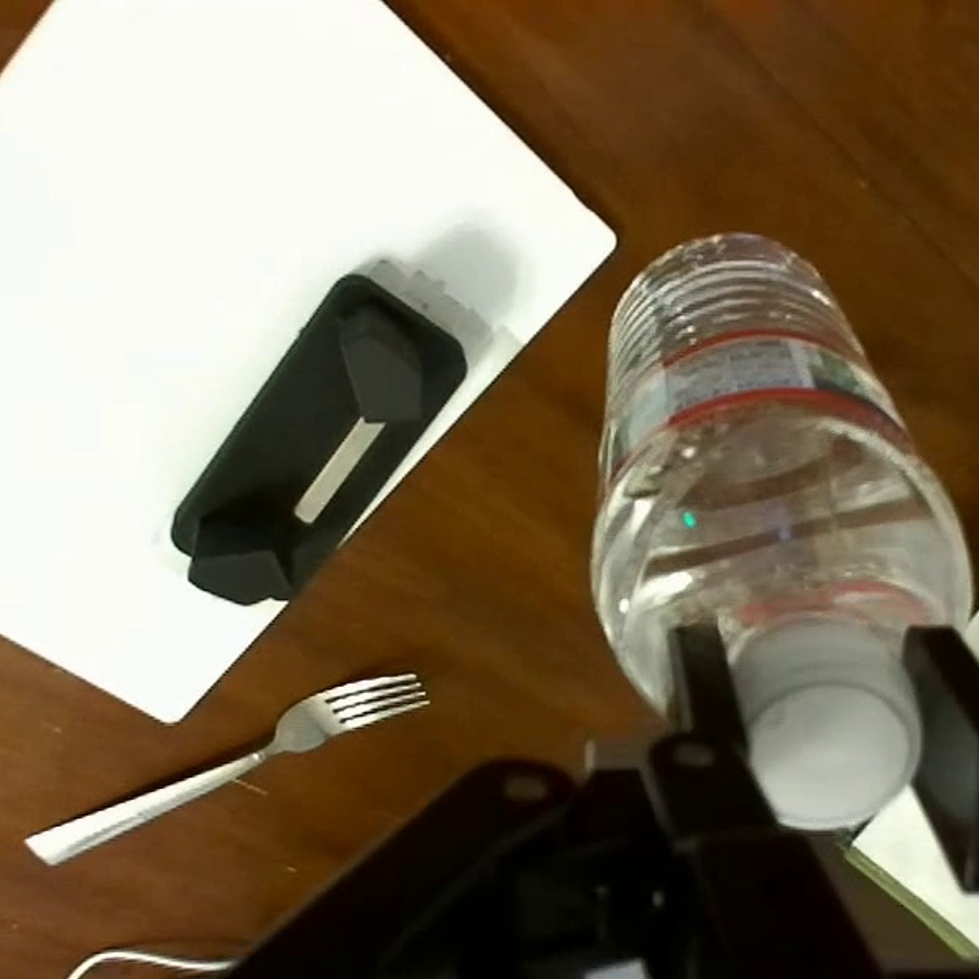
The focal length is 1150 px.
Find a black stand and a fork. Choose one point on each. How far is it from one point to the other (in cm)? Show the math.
Black stand: pixel (297, 417), depth ≈ 46.0 cm
Fork: pixel (307, 723), depth ≈ 55.0 cm
Difference in the image plane ≈ 13.6 cm
Depth difference = 55.0 − 46.0 = 9.0 cm
Total distance = √(difference in the image plane² + depth difference²) = √(13.6² + 9.0²) = 16.3 cm
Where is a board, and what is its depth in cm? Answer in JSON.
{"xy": [40, 313], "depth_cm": 43.3}
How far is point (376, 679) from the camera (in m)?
0.55
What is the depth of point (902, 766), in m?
0.16
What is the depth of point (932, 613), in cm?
18.8
